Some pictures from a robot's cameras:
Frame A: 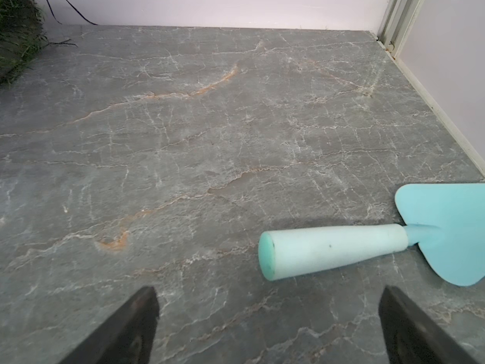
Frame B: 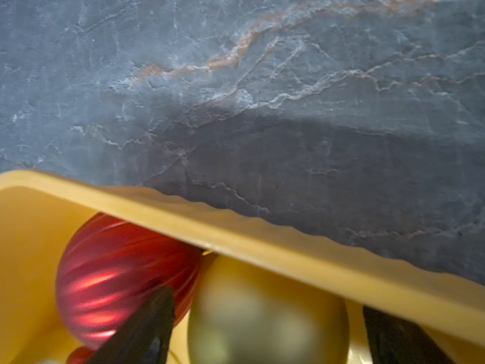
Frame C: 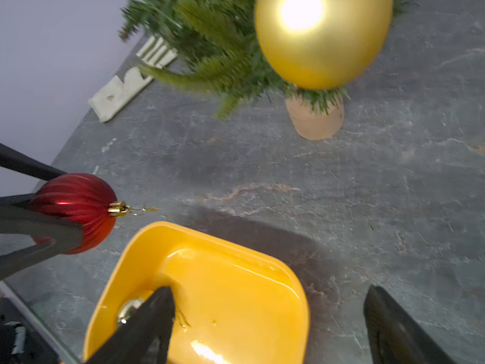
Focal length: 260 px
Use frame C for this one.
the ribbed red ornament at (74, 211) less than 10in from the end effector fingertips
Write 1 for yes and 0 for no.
1
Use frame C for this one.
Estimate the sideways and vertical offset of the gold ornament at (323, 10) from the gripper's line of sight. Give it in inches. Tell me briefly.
You'd go 0.8in to the right and 3.5in up.
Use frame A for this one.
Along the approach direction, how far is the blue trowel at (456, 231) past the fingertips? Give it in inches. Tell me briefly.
3.3in from the fingertips.
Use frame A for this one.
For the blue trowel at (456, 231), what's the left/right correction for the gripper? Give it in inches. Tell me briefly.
5.3in to the right, roughly.
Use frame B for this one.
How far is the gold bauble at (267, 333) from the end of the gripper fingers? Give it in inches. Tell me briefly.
Around 0.6in, I'd say.
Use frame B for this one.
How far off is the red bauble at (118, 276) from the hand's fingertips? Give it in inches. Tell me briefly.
I'd put it at 2.1in.
